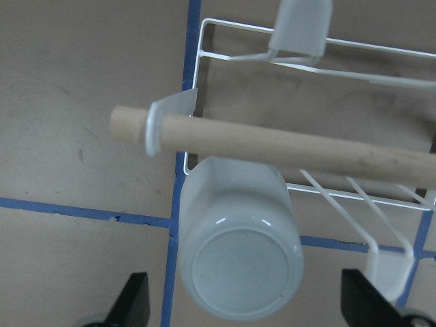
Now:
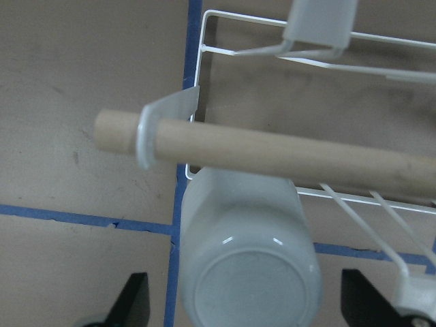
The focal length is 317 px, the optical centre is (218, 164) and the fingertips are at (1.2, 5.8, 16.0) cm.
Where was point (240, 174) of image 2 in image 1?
[232, 164]
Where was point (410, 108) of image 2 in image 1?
[393, 111]
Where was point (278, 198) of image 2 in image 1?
[267, 187]
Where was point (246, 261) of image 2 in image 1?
[237, 238]
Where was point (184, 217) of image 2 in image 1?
[183, 206]
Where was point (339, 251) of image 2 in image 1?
[327, 243]
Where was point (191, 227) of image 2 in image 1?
[189, 212]
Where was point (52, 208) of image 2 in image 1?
[57, 202]
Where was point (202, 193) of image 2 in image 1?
[199, 183]
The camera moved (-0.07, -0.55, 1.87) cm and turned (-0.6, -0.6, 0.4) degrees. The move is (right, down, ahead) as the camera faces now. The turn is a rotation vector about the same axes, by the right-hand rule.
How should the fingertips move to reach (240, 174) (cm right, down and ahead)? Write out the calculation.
Match in image 1: (232, 164)
Lens distortion: small, but the parallax is too slight for a reliable depth
Depth by eye ≈ 15.9 cm
Right of the camera = (x - centre x) × depth / focal length = (240 - 218) × 15.9 / 317 = 1.1 cm
Down from the camera = (y - centre y) × depth / focal length = (174 - 164) × 15.9 / 317 = 0.5 cm
From the fingertips = (right, down, depth) - fingertips = (1.1, 0.5, 15.9) - (1.2, 5.8, 16.0) = (-0.1, -5.3, -0.1) cm
If I closed now, would that point be between the fingertips? no
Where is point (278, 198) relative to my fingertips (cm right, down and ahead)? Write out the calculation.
Match in image 1: (267, 187)
Lens distortion: small
With the camera's turn undone = (267, 187) rotated by (0.6, 0.6, -0.4) degrees = (271, 183)
Shift in y = 183 - 198 = -15 px
Pixels from centre = 183 - 164 = 19 px
Depth = (focal length × move down - pixels from centre × move ahead) / shift = (317 × (-0.55) - 19 × 1.87) / (-15) = (-174.35 - 35.53) / (-15) = -209.88 / (-15) = 14.0 cm
Right of the camera = (x - centre x) × depth / focal length = (278 - 218) × 14.0 / 317 = 2.6 cm
Down from the camera = (y - centre y) × depth / focal length = (198 - 164) × 14.0 / 317 = 1.5 cm
From the fingertips = (right, down, depth) - fingertips = (2.6, 1.5, 14.0) - (1.2, 5.8, 16.0) = (1.4, -4.3, -2.0) cm
If I closed now, would that point be between the fingertips? no
